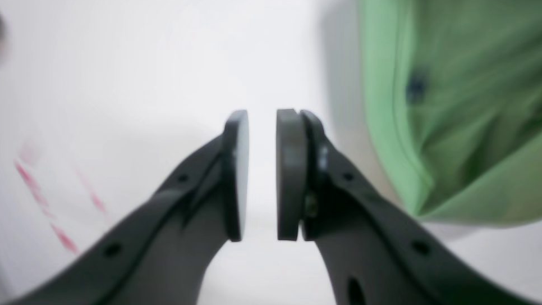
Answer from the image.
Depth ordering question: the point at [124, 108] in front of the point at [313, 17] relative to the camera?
no
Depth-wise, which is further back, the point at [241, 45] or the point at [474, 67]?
the point at [241, 45]
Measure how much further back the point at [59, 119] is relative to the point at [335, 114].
approximately 4.0 inches
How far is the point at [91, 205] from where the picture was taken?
approximately 12.6 inches
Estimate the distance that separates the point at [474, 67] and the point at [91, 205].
approximately 14.0 inches
